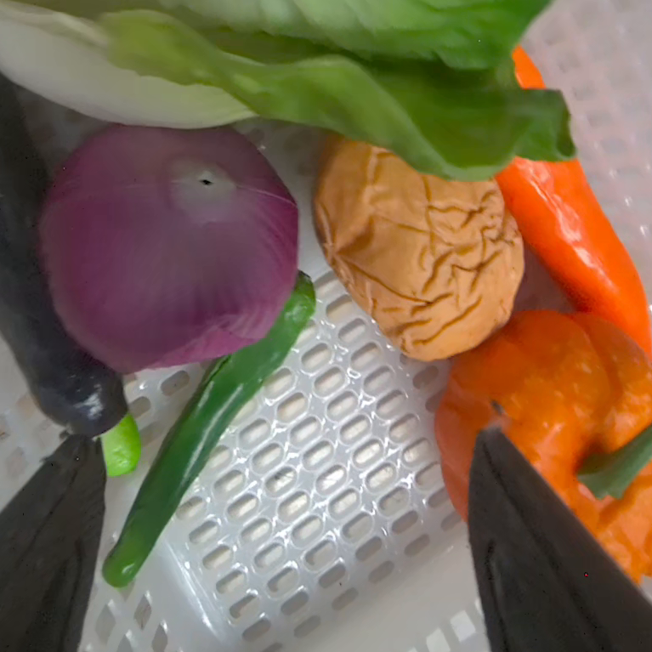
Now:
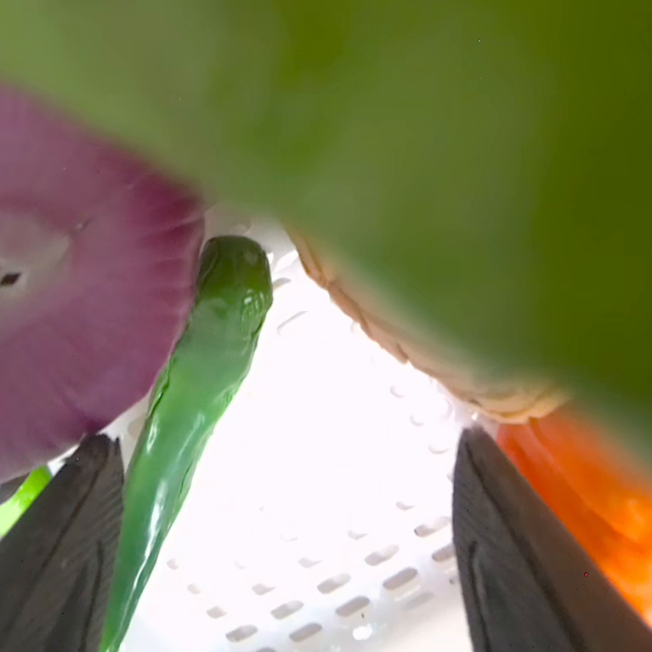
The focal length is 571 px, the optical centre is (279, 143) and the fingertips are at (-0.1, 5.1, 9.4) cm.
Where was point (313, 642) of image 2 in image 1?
[300, 614]
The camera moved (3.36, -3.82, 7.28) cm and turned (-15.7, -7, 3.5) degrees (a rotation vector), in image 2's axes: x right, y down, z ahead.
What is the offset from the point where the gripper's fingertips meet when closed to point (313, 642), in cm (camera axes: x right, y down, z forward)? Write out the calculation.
Match in image 1: (300, 614)
Lens distortion: small
Corrected for the turn = (300, 614) rotated by (15.7, 7, -3.5) degrees = (382, 396)
Disparity in y = 396 − 642 = -246 px
Pixels from centre = 396 − 143 = 253 px
Depth = (focal length × move down − pixels from centre × move ahead) ÷ disparity = (571 × (-3.82) − 253 × 7.28) ÷ (-246) = (-2181.22 − 1841.84) ÷ (-246) = -4023.06 ÷ (-246) = 16.4 cm
Right of the camera ≈ 1.0 cm
Down from the camera ≈ 13.4 cm
Offset = (right, down, depth) − fingertips = (1.0, 13.4, 16.4) − (-0.1, 5.1, 9.4) = (1.1, 8.3, 7.0) cm
If I closed now, would that point be between the fingertips? no
